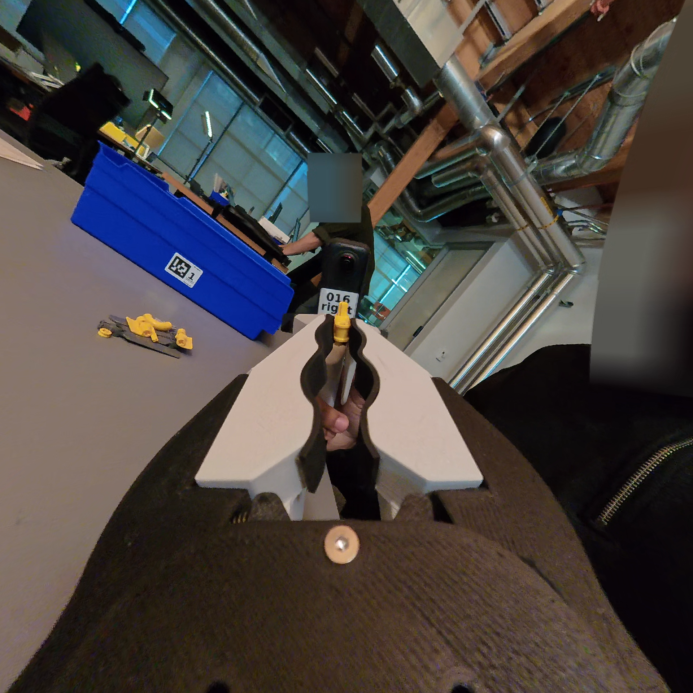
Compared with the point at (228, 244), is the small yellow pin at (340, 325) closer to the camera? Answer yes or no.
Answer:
yes
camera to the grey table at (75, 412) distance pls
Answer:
The distance from the camera to the grey table at (75, 412) is 0.154 meters.
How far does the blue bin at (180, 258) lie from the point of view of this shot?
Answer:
From where the picture was taken, the blue bin at (180, 258) is about 0.394 meters away.
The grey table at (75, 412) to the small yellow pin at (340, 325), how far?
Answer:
The real-world distance between the grey table at (75, 412) and the small yellow pin at (340, 325) is approximately 0.150 meters.
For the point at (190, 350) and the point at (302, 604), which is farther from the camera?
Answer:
Measured from the camera, the farther of the point at (190, 350) and the point at (302, 604) is the point at (190, 350).
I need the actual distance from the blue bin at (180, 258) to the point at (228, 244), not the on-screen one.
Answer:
From the blue bin at (180, 258) to the point at (228, 244) it is 0.068 meters.
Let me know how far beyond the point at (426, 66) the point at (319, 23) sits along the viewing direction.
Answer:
The camera's distance to the point at (319, 23) is greater than its distance to the point at (426, 66) by 1.147 meters.
